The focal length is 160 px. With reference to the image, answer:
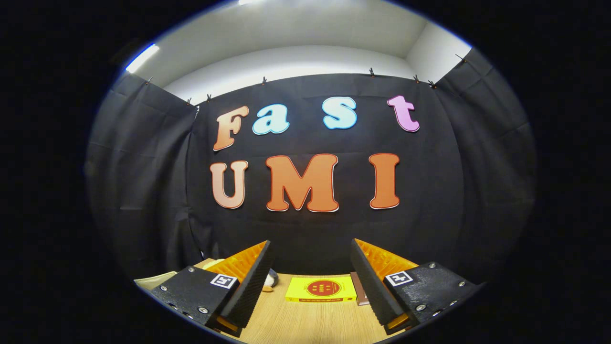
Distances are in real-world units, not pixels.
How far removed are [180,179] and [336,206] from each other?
1083 millimetres

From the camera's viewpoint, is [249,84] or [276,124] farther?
[249,84]

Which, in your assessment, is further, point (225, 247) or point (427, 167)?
point (225, 247)

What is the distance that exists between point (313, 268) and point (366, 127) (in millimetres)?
861

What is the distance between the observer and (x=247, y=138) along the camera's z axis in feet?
2.731

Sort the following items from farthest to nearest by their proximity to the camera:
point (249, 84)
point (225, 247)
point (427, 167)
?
point (249, 84) > point (225, 247) > point (427, 167)

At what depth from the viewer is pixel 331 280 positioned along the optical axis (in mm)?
503

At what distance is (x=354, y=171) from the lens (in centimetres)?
69.5

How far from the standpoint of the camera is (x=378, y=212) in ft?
2.170

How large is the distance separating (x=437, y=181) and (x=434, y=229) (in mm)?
292

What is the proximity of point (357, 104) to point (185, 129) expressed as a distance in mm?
1294

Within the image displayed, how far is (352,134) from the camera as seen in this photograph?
71.1 cm

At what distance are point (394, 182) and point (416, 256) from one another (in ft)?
1.628

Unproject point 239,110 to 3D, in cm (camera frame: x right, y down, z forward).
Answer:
(-47.4, -51.7, 87.3)

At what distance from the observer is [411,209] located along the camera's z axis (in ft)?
2.076

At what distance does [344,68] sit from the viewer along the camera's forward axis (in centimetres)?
84.3

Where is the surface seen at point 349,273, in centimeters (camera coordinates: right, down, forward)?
(19.6, 55.8, 64.4)

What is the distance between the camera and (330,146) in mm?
724

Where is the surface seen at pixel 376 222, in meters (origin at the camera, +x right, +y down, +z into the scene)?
(0.306, 0.235, 0.657)

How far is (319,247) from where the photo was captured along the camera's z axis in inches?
27.29

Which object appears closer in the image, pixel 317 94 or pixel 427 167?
pixel 427 167

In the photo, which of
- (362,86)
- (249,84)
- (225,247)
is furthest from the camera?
(249,84)

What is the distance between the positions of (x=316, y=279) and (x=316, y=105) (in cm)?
95.1
